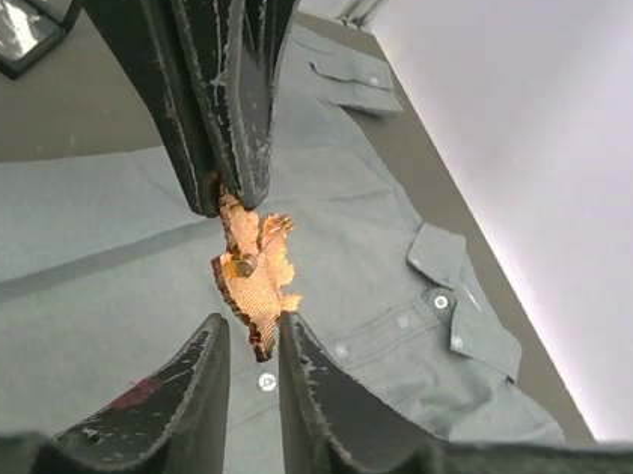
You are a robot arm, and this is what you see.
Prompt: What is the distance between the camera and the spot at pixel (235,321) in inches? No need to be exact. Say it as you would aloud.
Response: sixteen inches

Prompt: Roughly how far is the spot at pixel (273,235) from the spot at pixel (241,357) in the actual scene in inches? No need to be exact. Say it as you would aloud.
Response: ten inches

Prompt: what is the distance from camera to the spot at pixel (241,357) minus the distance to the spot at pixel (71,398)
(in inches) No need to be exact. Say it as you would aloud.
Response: three inches

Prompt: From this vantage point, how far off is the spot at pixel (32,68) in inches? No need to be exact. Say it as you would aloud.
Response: sixteen inches

